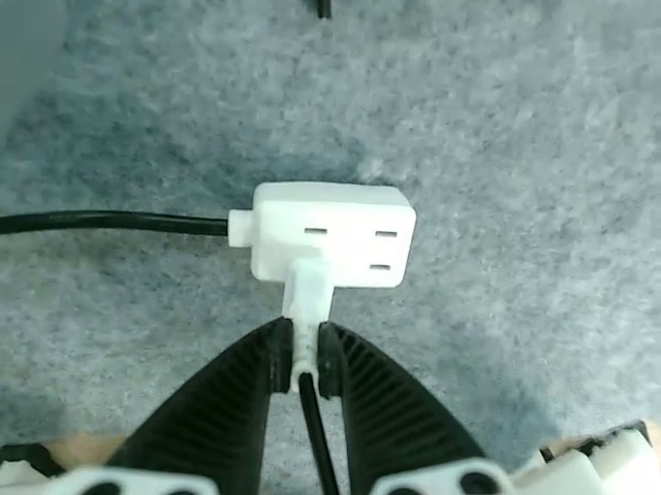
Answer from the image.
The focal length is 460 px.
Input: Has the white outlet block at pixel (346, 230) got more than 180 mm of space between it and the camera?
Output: No
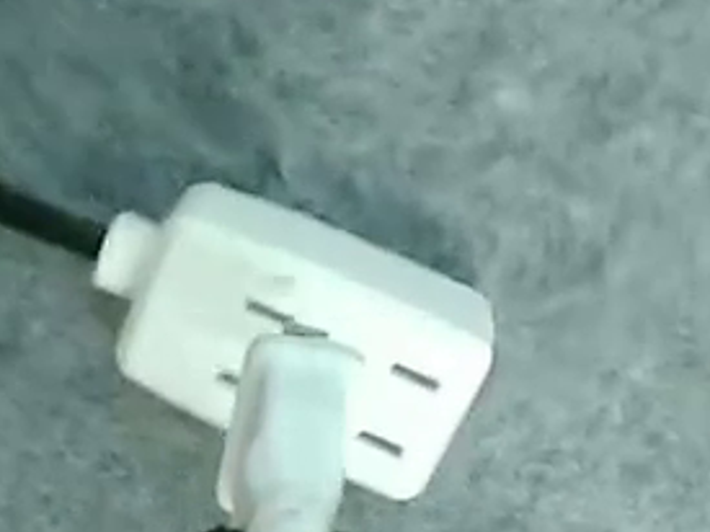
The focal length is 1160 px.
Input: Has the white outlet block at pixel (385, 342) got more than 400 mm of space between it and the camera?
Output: No
